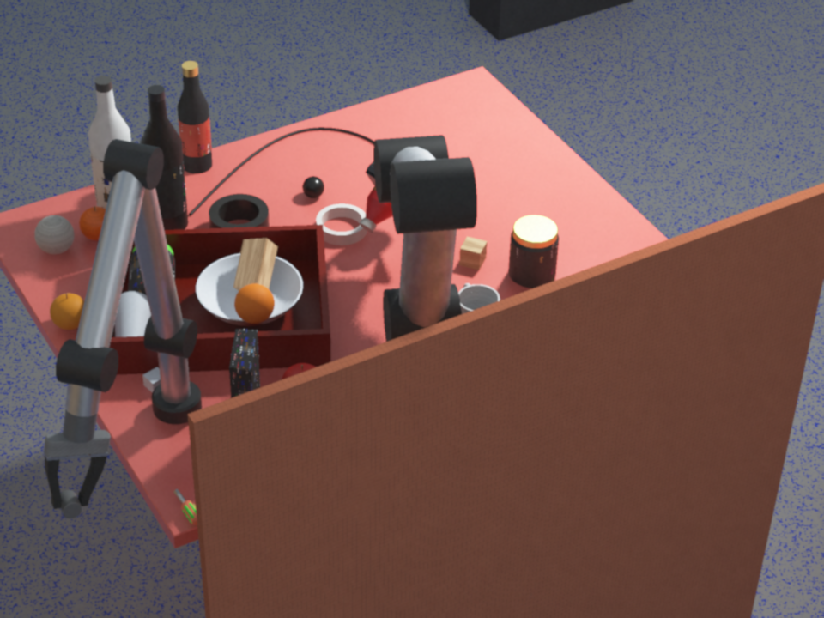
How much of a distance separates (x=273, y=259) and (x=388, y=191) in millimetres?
287

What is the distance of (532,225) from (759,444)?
1.844 feet

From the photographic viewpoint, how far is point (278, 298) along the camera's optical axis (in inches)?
127.52

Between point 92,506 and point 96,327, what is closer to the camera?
point 96,327

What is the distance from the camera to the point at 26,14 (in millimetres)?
5607

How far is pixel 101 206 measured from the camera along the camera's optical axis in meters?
3.383

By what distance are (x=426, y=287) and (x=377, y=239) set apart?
1.763ft

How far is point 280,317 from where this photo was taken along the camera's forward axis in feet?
10.528

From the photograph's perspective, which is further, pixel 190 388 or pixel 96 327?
pixel 190 388

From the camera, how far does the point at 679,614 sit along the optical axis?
3446mm

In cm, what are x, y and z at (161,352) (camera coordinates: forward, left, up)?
(291.5, 40.3, -7.0)

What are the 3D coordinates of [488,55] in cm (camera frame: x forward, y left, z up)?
(547.5, -23.2, 76.7)

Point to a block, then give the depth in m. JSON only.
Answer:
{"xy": [255, 263], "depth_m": 3.206}

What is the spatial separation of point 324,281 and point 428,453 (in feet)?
1.714

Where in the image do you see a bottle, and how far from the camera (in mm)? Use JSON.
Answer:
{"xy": [172, 162], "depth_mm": 3284}

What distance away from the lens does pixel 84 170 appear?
499.6cm

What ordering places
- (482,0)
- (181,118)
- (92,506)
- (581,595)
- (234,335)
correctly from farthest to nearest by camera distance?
(482,0) > (92,506) > (181,118) > (581,595) > (234,335)

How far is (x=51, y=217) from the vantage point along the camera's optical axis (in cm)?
330.4

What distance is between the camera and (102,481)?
161.41 inches
